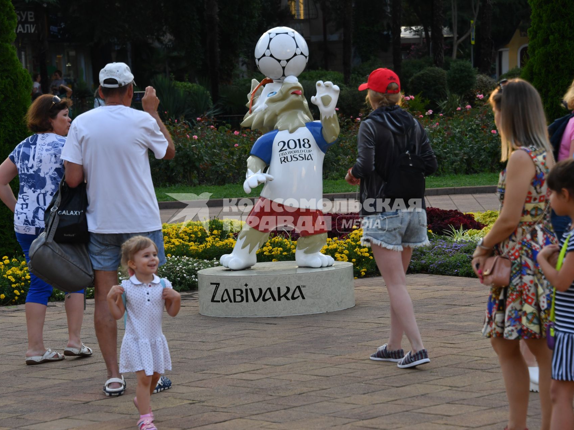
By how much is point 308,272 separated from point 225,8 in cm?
5126

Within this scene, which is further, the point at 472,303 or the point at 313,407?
the point at 472,303

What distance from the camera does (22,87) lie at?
18698 millimetres

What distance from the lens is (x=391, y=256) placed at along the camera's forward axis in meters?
9.85

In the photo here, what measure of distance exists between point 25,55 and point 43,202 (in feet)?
199

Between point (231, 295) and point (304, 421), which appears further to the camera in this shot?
point (231, 295)

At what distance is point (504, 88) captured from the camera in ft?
24.1

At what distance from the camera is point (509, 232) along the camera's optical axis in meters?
7.06

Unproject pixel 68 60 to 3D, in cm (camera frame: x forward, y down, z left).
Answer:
(7628, -717, 1012)

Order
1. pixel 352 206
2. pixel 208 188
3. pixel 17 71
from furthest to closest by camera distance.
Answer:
pixel 208 188, pixel 352 206, pixel 17 71

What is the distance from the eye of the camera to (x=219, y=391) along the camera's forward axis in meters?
9.23

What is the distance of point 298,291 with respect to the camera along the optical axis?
1335 cm

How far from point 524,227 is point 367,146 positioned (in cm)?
278

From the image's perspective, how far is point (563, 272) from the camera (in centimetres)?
630

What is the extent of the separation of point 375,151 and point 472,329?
2.27 meters

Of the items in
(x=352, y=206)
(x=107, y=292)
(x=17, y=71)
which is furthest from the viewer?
(x=352, y=206)

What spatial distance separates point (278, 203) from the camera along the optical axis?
43.9 ft

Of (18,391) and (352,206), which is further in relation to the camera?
(352,206)

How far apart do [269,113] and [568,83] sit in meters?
12.0

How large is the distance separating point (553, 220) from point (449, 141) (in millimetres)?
27463

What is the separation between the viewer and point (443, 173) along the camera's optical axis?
1382 inches

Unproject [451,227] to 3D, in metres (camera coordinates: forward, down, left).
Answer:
(20.46, 0.15, -2.05)

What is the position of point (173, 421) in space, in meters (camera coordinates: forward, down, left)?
(8.23, 1.03, 0.57)
